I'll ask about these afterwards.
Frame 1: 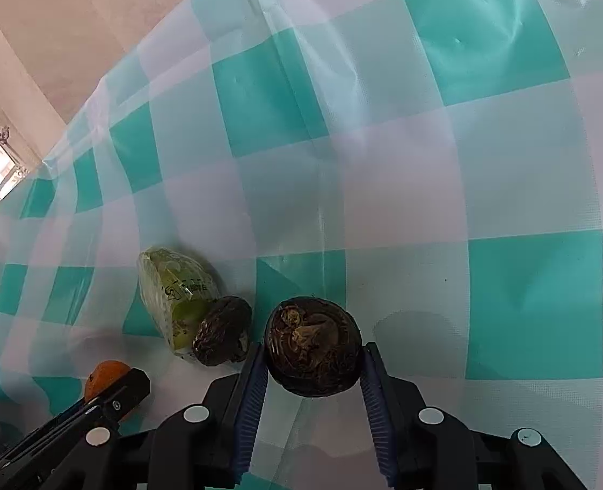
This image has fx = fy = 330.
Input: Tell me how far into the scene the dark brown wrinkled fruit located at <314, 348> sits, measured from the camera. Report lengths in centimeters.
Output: ~11 centimetres.
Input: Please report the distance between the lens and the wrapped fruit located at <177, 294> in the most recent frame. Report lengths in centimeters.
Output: ~16 centimetres.
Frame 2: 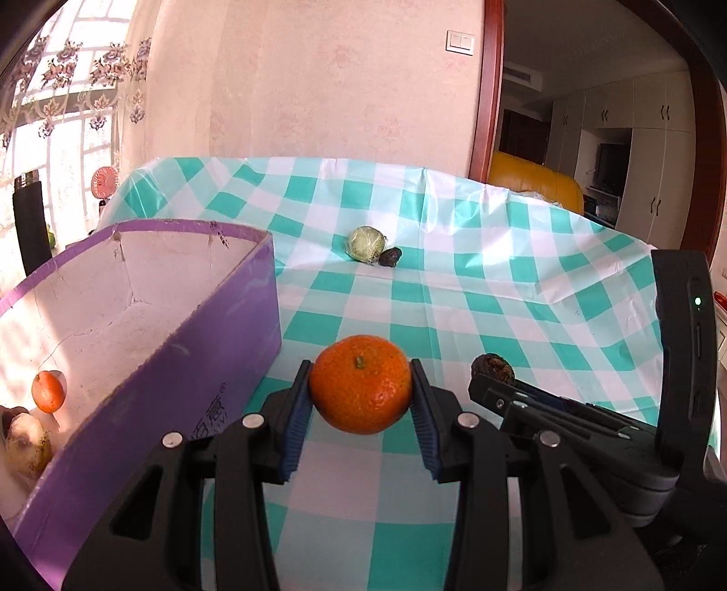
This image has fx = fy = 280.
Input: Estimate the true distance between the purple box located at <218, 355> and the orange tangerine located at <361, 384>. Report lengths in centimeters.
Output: ~10 centimetres.
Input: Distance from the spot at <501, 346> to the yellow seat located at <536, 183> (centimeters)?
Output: ~138 centimetres.
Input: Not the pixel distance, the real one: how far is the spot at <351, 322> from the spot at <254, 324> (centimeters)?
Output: ~15 centimetres.
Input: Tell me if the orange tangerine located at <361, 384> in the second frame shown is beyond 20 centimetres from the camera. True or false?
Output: False.
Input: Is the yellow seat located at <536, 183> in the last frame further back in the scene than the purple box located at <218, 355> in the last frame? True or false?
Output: True.
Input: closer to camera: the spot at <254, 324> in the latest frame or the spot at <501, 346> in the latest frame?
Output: The spot at <254, 324> in the latest frame.
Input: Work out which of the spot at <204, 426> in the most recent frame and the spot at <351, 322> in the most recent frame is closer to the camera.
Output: The spot at <204, 426> in the most recent frame.
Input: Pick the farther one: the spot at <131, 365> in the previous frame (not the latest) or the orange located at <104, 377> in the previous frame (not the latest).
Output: The spot at <131, 365> in the previous frame (not the latest).
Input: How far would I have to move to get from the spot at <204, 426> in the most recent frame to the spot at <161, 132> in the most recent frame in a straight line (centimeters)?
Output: ~102 centimetres.
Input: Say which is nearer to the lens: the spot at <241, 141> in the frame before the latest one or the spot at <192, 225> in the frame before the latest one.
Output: The spot at <241, 141> in the frame before the latest one.
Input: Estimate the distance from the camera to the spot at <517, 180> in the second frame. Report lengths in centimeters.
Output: ~123 centimetres.
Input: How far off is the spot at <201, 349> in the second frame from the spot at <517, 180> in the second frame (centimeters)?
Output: ~158 centimetres.
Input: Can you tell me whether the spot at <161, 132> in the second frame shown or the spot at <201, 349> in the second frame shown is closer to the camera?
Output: The spot at <201, 349> in the second frame shown.
